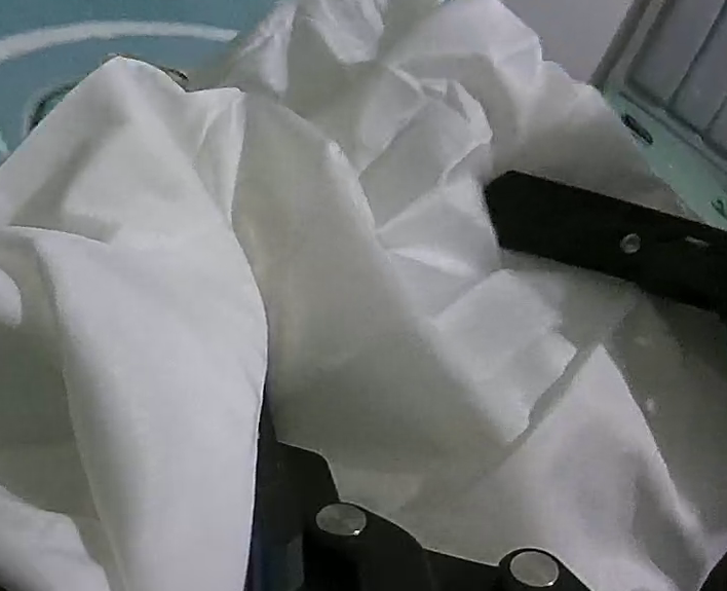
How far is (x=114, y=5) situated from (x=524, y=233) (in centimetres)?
31.0

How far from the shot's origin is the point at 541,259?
0.177 meters

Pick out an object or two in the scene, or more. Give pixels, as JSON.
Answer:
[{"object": "crumpled white garment", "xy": [144, 280]}]

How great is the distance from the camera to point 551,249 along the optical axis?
0.177 metres

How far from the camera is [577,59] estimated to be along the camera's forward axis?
1863 millimetres

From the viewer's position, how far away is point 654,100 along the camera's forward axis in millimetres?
1857

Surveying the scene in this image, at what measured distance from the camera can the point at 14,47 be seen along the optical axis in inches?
10.84

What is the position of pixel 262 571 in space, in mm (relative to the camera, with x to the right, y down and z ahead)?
(-12, 38, 82)

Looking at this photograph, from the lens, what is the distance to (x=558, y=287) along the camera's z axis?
171 millimetres

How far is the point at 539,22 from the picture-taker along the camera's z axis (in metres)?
1.795

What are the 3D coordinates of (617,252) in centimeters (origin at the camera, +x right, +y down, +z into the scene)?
(7.3, -1.0, 17.0)

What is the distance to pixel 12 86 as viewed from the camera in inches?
9.97
